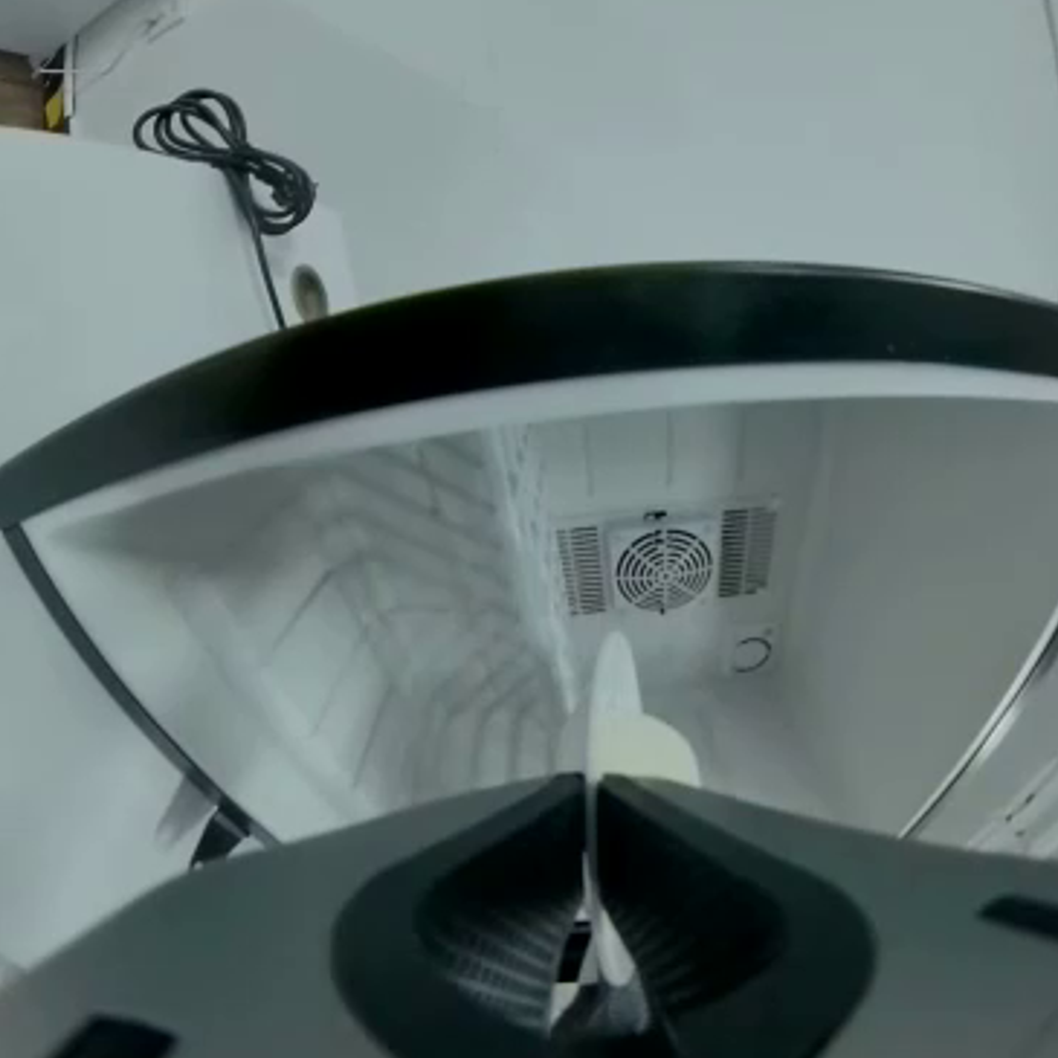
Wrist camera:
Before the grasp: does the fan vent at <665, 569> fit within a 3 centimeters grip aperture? no
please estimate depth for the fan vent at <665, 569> 35.0 centimeters
